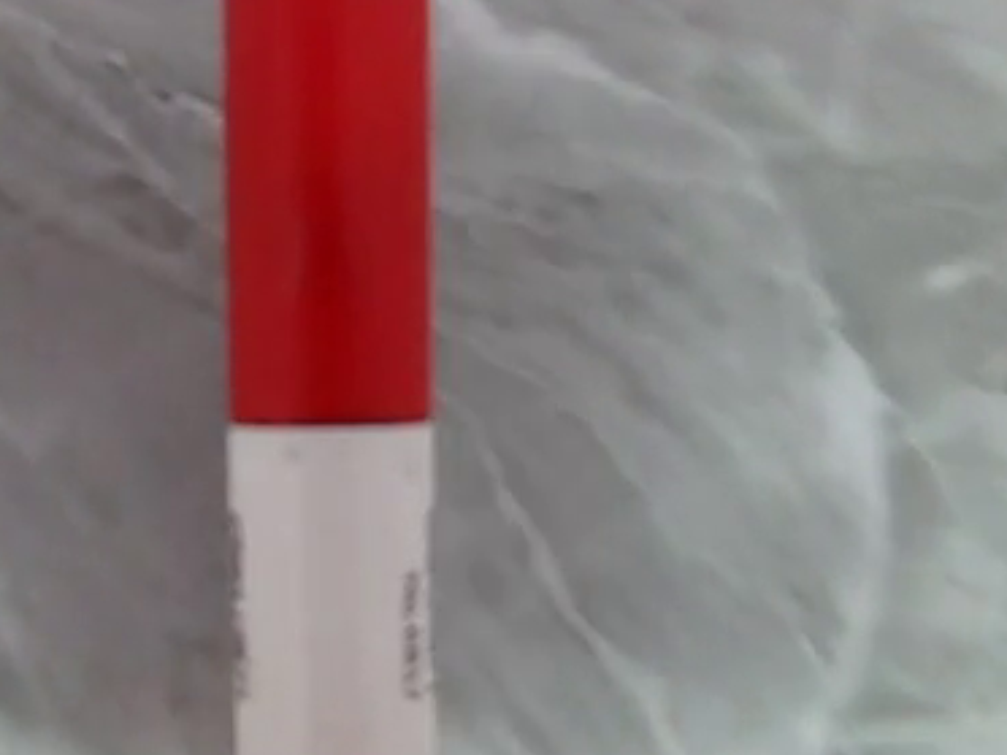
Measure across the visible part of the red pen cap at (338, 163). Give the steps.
Real span ≈ 1.4 cm
Edges: (225, 164), (428, 163)
Span in the image = √((428 - 225)² + (164 - 163)²) = 203 px
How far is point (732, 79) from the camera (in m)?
0.136
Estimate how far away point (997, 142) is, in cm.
13.9
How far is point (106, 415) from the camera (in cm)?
13.1
